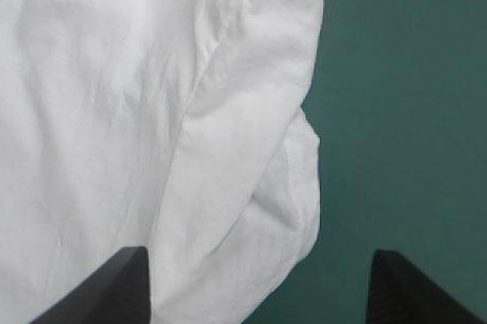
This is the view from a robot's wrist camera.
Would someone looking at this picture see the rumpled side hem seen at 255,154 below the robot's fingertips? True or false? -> False.
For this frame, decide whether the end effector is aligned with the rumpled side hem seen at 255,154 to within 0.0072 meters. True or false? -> false
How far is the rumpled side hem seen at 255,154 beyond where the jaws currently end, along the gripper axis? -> Estimated 13.0 centimeters.
